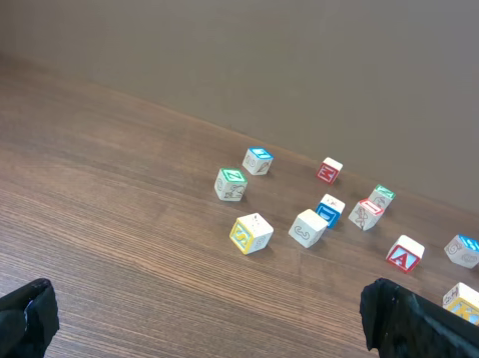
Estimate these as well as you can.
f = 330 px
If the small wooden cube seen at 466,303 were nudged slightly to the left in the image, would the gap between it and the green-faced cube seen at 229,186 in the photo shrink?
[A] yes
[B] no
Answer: A
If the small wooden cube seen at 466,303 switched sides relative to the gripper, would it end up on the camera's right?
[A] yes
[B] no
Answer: B
